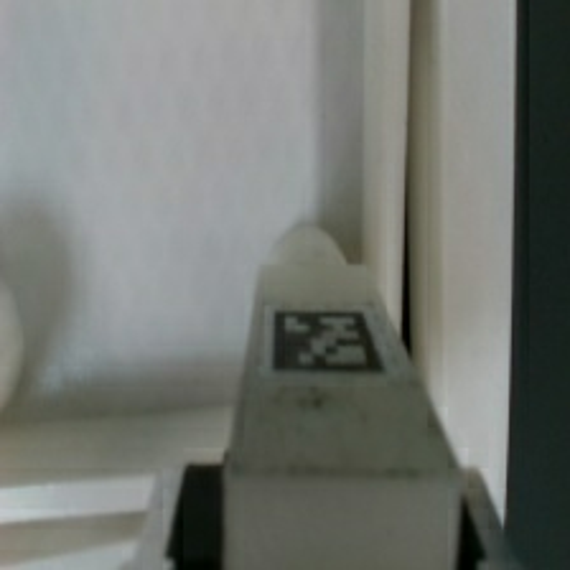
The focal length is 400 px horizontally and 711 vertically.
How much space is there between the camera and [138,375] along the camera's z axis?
0.143m

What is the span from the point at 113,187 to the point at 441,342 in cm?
10.8

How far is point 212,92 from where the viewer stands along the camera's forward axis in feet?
0.432

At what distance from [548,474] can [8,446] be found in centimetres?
19.2

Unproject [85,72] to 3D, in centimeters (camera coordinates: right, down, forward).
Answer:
(-6.5, -3.7, 12.9)

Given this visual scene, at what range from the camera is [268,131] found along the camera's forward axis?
0.134 metres

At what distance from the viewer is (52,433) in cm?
13.2

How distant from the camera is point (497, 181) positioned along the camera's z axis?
0.367 feet

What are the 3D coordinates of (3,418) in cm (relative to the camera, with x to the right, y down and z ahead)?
(-9.6, 2.6, 13.5)

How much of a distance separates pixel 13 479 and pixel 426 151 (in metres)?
0.132

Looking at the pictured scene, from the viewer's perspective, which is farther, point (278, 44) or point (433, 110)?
point (278, 44)

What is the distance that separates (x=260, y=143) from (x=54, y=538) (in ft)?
0.321

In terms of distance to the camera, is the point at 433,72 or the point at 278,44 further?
the point at 278,44

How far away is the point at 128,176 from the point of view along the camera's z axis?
13.4cm

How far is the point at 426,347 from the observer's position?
0.121 metres

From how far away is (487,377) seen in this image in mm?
119

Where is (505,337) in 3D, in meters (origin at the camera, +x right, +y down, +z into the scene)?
(0.063, 0.009, 0.118)

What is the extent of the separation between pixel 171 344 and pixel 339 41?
82 mm

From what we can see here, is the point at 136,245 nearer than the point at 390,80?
No

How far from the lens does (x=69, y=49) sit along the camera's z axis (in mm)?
128

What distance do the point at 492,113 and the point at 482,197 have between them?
0.042 feet
